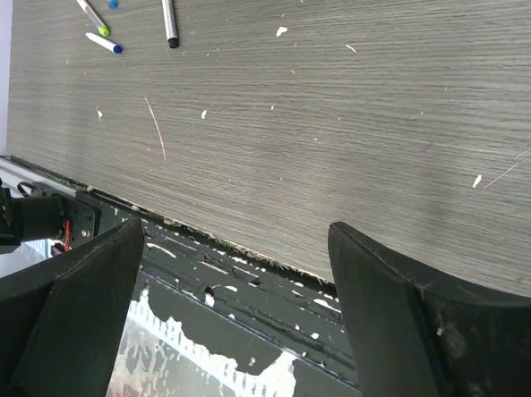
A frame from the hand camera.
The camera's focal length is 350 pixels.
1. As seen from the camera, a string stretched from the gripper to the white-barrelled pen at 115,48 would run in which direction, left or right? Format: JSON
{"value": "left"}
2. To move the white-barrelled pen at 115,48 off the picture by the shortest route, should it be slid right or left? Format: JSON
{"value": "left"}
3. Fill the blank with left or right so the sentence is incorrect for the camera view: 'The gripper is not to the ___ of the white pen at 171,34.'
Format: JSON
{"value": "right"}
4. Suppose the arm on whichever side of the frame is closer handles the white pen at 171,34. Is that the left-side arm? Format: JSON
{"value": "yes"}
